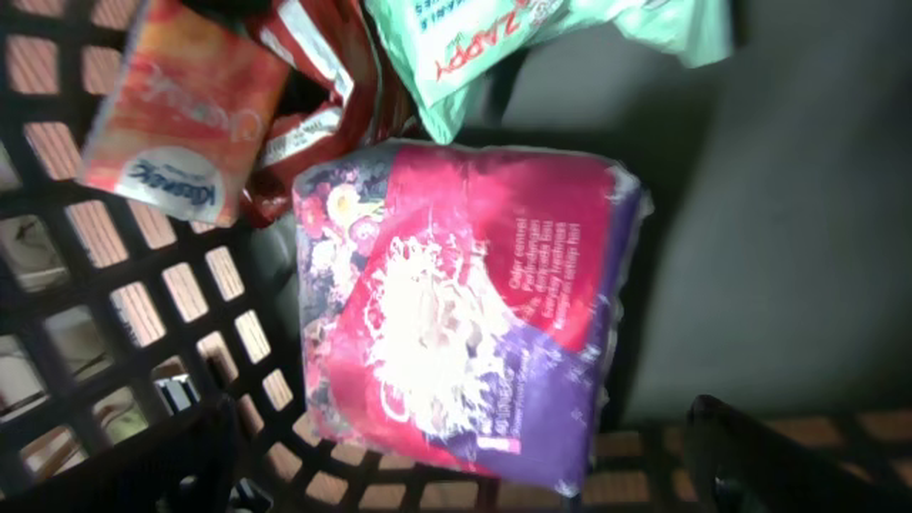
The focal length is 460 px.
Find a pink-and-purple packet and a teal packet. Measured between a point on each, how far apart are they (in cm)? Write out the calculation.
Pink-and-purple packet: at (466, 242), depth ≈ 15.4 cm
Teal packet: at (448, 37), depth ≈ 15.2 cm
Gap in the image plane ≈ 6.8 cm
Depth gap = 15.4 - 15.2 = 0.2 cm
Distance = sqrt(gap in the image plane^2 + depth gap^2) = sqrt(6.8^2 + 0.2^2) = 6.8 cm
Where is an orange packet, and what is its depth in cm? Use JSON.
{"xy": [185, 116], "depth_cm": 16.9}
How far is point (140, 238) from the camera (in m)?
0.192
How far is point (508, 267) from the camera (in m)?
0.153
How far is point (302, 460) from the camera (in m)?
0.233
